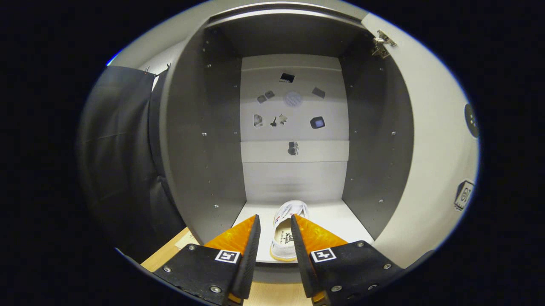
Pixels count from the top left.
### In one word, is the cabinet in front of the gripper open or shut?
Open

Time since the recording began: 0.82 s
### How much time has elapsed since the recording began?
The elapsed time since the recording began is 0.82 s.

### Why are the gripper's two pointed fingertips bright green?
They are orange, not green.

### Compare the depth of the shoe cabinet at <199, 140> and the back panel at <293, 170>. Which is farther?
The back panel.

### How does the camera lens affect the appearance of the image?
Strong fisheye distortion with dark corners

